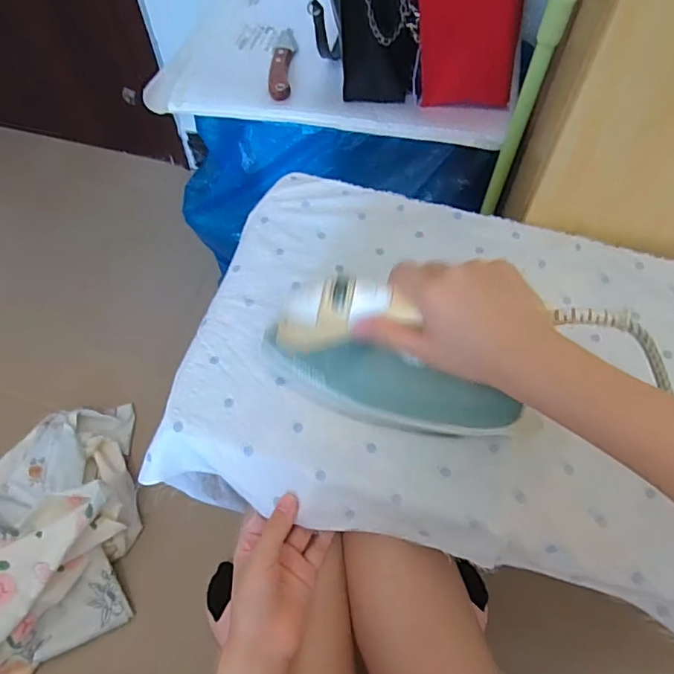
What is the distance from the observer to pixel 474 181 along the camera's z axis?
71.4 centimetres

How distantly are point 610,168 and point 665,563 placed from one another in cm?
32.4

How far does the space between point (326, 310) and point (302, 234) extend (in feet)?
0.594

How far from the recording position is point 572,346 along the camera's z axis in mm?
315

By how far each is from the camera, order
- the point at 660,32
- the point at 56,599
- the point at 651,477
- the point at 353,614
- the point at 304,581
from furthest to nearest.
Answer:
the point at 56,599 → the point at 353,614 → the point at 304,581 → the point at 660,32 → the point at 651,477

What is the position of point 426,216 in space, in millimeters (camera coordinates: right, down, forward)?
(93, -124, 530)

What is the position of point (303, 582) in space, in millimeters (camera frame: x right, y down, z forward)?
(-28, 205, 428)

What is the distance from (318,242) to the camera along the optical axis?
51.9cm

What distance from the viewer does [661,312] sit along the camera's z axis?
0.476 metres

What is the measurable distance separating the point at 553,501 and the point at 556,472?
24mm

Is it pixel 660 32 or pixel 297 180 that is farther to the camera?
pixel 297 180

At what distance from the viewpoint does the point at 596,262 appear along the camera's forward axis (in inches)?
19.97

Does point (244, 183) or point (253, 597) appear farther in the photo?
point (244, 183)

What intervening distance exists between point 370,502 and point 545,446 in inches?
5.97

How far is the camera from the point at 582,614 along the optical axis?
2.359 ft

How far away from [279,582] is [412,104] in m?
0.601

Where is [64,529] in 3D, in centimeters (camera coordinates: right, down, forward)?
(-41.1, 29.0, 77.1)

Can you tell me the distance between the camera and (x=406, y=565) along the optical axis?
18.98 inches

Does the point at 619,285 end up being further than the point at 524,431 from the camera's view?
Yes

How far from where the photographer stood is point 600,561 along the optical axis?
0.388 metres

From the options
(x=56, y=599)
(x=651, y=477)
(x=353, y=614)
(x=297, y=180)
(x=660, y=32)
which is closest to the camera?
(x=651, y=477)

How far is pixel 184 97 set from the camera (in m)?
0.716

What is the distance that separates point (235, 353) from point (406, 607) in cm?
28.1
